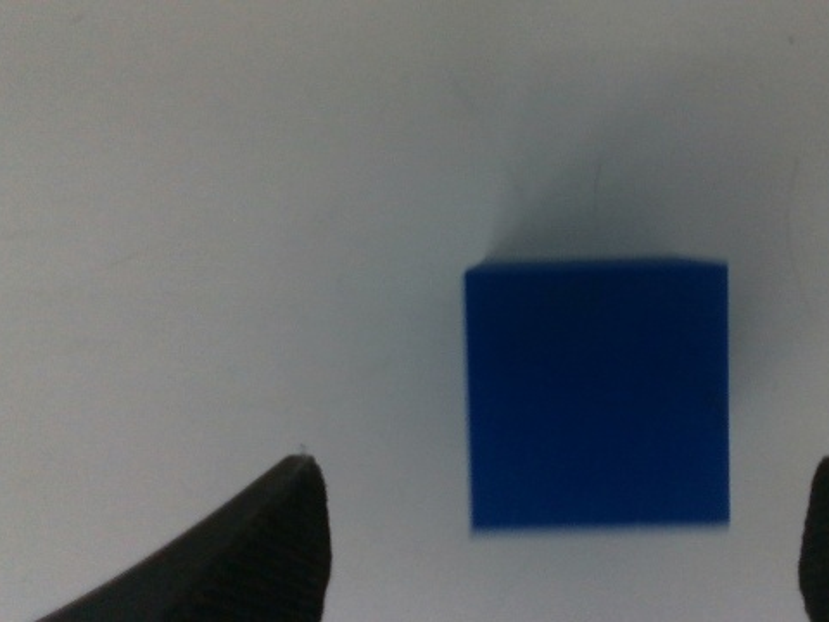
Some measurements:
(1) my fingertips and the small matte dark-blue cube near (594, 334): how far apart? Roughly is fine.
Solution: Estimated at 4 cm.
